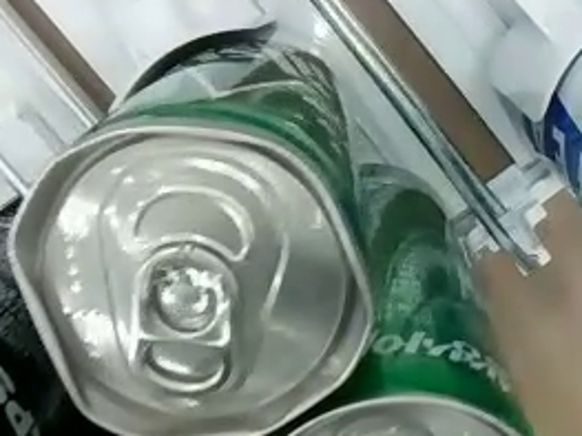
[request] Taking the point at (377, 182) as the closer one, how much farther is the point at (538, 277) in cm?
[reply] 4.0
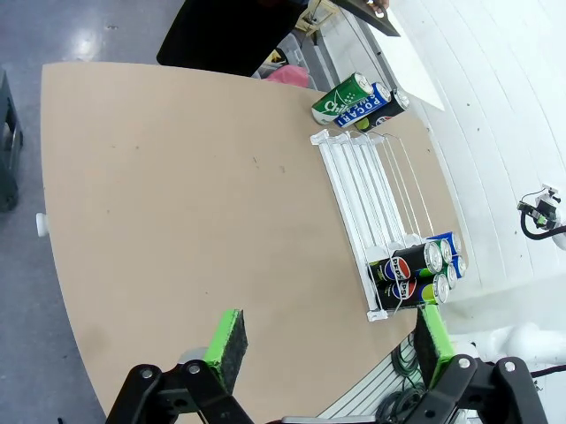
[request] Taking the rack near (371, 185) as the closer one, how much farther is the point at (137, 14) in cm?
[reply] 75.1
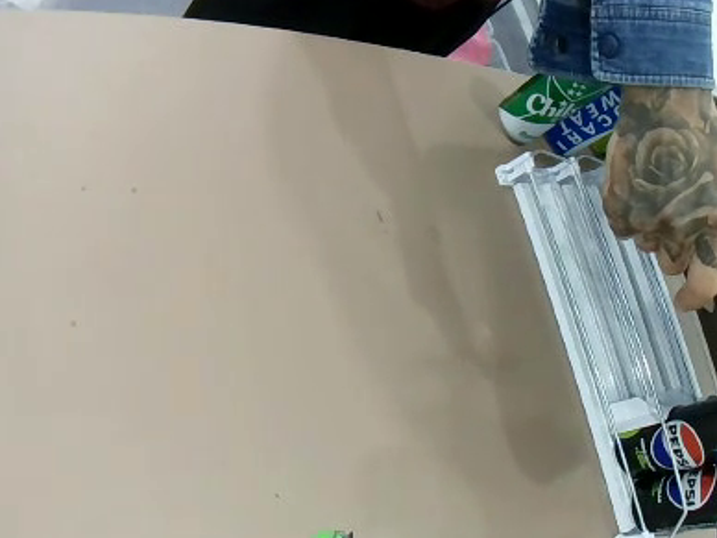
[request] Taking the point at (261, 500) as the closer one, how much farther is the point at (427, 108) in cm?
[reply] 20.8
